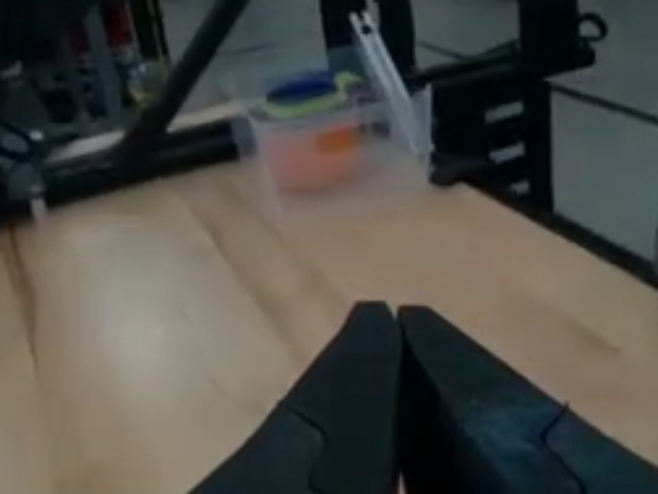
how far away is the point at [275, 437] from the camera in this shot Approx. 69 mm
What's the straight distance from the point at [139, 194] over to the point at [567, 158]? Approx. 2442 mm
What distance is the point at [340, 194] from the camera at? Approx. 637 mm
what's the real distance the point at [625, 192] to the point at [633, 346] Approx. 2344 mm
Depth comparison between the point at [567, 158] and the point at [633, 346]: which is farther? The point at [567, 158]
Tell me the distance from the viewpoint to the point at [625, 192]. Approx. 2642 mm
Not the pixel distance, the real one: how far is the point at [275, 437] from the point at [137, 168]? Approx. 711 mm
